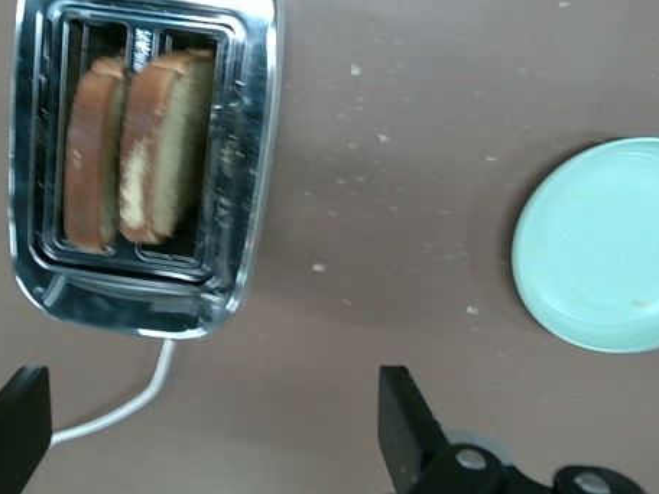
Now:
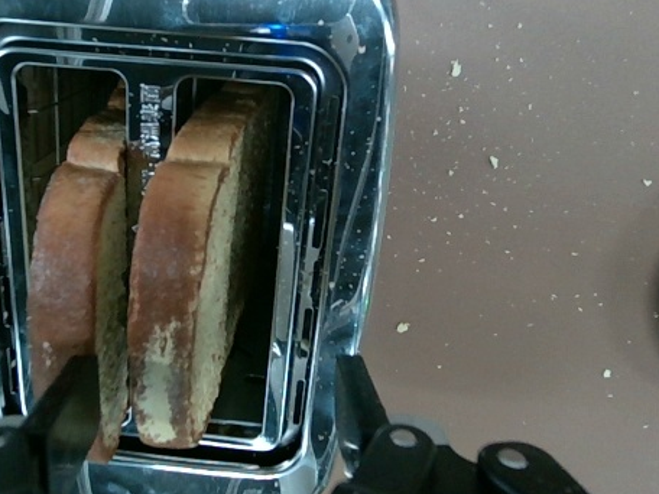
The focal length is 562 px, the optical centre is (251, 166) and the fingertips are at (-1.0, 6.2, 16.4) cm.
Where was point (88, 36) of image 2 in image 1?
[109, 3]
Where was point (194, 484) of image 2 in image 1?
[149, 299]
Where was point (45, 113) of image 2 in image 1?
[78, 57]
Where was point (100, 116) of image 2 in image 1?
[110, 55]
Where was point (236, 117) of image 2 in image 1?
[188, 56]
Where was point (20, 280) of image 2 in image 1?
[54, 149]
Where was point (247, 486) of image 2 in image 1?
[182, 300]
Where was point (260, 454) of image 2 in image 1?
[192, 280]
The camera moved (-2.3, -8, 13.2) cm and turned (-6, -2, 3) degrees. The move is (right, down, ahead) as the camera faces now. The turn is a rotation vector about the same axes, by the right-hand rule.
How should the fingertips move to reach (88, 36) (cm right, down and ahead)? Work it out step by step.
In image 1: (109, 3)
Lens distortion: small
Corrected for the turn = (109, 3) rotated by (6, 2, -3) degrees = (115, -54)
Disparity in y = -54 - 36 = -90 px
Pixels from centre = -54 - 166 = -220 px
Depth = (focal length × move down - pixels from centre × move ahead) / disparity = (562 × (-8) - (-220) × 13.2) / (-90) = (-4496 - (-2904)) / (-90) = -1592 / (-90) = 17.7 cm
Right of the camera = (x - centre x) × depth / focal length = (88 - 251) × 17.7 / 562 = -5.1 cm
Down from the camera = (y - centre y) × depth / focal length = (36 - 166) × 17.7 / 562 = -4.1 cm
From the fingertips = (right, down, depth) - fingertips = (-5.1, -4.1, 17.7) - (-1.0, 6.2, 16.4) = (-4.1, -10.3, 1.3) cm
Would the fingertips close on that exact spot? no
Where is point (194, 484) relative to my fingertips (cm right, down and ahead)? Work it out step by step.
In image 1: (149, 299)
Lens distortion: small
Corrected for the turn = (149, 299) rotated by (6, 2, -3) degrees = (176, 242)
Disparity in y = 242 - 484 = -242 px
Pixels from centre = 242 - 166 = 76 px
Depth = (focal length × move down - pixels from centre × move ahead) / disparity = (562 × (-8) - 76 × 13.2) / (-242) = (-4496 - 1003.2) / (-242) = -5499.2 / (-242) = 22.7 cm
Right of the camera ≈ -2.3 cm
Down from the camera ≈ 13.0 cm
From the fingertips = (right, down, depth) - fingertips = (-2.3, 13.0, 22.7) - (-1.0, 6.2, 16.4) = (-1.3, 6.8, 6.3) cm
Would the fingertips close on that exact spot? no
